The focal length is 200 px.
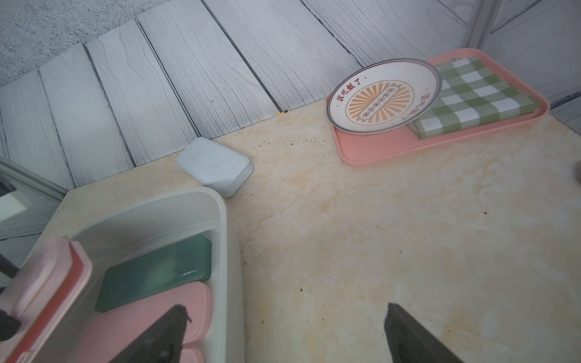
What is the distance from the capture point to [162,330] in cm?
7.5

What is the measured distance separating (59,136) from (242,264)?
59.2 cm

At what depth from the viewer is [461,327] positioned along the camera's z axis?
212 mm

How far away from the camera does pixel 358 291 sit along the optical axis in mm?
255

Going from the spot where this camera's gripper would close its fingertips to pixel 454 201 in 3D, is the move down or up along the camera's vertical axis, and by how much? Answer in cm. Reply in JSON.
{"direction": "up", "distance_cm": 3.8}

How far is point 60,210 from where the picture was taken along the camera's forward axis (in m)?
0.557

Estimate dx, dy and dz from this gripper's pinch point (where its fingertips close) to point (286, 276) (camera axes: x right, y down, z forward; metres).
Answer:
(-0.001, 0.063, 0.195)

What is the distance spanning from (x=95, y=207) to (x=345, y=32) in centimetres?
69.8

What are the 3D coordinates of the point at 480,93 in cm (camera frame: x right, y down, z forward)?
(31.8, -14.9, 33.3)

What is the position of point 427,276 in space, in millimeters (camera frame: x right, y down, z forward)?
(168, 96, 243)

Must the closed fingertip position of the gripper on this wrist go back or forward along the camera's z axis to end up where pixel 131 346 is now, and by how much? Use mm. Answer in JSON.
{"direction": "back", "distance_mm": 27}

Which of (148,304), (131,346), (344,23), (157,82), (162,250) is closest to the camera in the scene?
(131,346)

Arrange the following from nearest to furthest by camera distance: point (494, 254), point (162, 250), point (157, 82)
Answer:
point (494, 254), point (162, 250), point (157, 82)

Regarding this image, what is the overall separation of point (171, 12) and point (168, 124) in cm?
22.0

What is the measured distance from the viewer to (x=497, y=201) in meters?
0.264

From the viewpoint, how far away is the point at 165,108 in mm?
483

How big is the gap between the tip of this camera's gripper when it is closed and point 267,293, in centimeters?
20.9

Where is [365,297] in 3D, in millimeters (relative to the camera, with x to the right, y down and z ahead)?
(96, 123, 251)

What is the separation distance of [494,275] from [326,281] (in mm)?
187

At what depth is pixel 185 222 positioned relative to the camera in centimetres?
36.1

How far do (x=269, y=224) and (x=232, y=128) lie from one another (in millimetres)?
306

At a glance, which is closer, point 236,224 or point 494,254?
point 494,254

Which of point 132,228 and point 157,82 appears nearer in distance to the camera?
point 132,228

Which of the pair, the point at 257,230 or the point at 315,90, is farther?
the point at 315,90

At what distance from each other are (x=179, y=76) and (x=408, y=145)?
1.551 feet

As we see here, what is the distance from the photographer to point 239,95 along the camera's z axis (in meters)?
0.484

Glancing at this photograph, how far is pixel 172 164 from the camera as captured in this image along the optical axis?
1.695 ft
